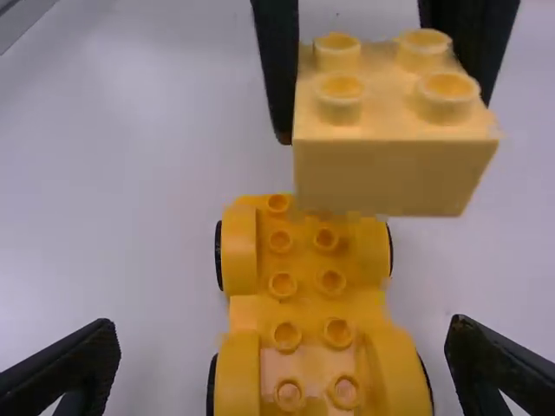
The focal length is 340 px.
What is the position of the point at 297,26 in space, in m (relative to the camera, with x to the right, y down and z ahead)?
(0.003, -0.034, 0.061)

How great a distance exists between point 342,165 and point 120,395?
110 mm

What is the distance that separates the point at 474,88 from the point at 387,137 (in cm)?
1.6

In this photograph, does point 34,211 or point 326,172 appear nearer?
point 326,172

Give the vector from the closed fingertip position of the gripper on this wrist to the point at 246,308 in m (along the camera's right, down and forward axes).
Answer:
(-0.011, -0.004, 0.013)

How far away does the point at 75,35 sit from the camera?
0.236 m

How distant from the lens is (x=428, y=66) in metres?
0.062

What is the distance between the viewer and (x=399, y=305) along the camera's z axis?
13.0 cm

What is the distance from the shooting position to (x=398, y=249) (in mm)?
143

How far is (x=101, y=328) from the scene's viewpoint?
87 mm

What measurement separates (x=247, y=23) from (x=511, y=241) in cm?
21.7

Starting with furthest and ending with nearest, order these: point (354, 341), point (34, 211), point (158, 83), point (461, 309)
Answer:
point (158, 83)
point (34, 211)
point (461, 309)
point (354, 341)

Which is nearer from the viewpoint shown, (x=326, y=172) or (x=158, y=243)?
(x=326, y=172)

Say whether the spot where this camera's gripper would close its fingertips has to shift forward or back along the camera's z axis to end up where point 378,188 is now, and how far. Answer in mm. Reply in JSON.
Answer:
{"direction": "back", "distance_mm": 36}

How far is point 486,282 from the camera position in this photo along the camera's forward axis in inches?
5.32

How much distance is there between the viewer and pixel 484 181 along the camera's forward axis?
0.164 m

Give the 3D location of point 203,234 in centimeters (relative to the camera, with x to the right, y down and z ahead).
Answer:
(-3.2, 1.0, 14.7)

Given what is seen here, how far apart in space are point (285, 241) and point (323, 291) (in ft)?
0.075

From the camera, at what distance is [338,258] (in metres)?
0.117

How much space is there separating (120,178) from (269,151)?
2.93 inches

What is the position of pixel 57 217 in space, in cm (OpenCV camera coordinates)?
(-10.0, 0.3, 15.2)

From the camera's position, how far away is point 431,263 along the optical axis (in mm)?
140

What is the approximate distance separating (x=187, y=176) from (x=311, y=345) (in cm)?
10.1

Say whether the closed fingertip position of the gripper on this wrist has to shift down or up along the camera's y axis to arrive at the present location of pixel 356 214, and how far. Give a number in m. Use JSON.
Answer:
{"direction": "up", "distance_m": 0.034}

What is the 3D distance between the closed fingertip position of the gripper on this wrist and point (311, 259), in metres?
0.031

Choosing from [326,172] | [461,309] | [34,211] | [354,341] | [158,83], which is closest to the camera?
[326,172]
